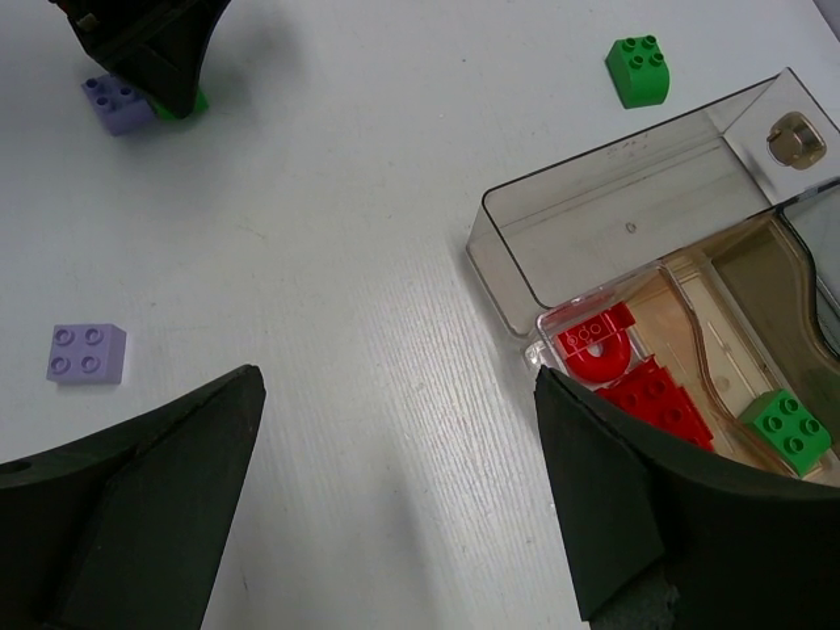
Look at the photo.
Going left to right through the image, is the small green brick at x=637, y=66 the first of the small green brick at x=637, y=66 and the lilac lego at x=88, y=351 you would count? no
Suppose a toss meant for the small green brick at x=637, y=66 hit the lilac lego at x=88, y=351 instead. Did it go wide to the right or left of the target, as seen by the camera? left
